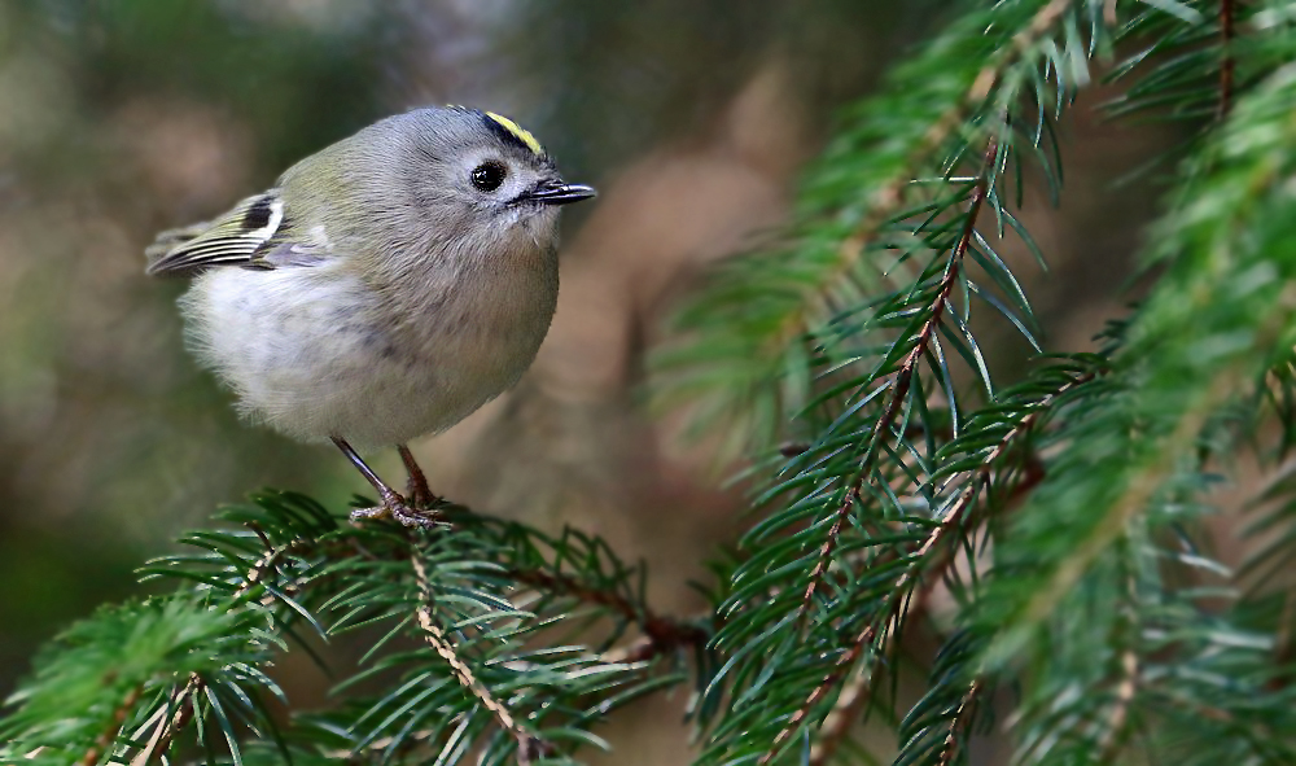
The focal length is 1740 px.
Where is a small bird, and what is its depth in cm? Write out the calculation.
Position in the image: (379, 285)
Edge pixels: (227, 383), (557, 173)
Span in the image = sqrt((557 - 227)^2 + (383 - 173)^2) = 391 px
True span ≈ 7.1 cm
Distance from the camera = focal length * true span / span in the image = 1740 * 7.1 / 391 = 31.6 cm
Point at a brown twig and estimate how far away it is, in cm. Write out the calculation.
Position in the image: (630, 611)
Edge pixels: (513, 569), (705, 642)
Span in the image = sqrt((705 - 513)^2 + (642 - 569)^2) = 205 px
True span ≈ 3.1 cm
Distance from the camera = focal length * true span / span in the image = 1740 * 3.1 / 205 = 26.3 cm
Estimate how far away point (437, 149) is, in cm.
33.7
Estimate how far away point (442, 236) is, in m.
0.32
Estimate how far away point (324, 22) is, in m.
0.35
